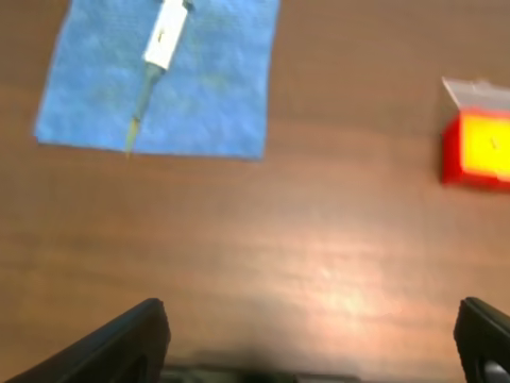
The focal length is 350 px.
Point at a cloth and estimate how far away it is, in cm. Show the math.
Location: (205, 97)
Edge pixels: (49, 69), (268, 80)
Apparent size = √((268 - 49)² + (80 - 69)²) = 219 px
True size ≈ 29.6 cm
Distance = focal length · true size / apparent size = 350 · 29.6 / 219 = 47.3 cm
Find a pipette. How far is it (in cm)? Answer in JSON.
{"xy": [167, 33], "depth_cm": 46.3}
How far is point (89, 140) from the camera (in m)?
0.44
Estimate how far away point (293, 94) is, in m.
0.48
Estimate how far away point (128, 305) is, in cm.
39.8
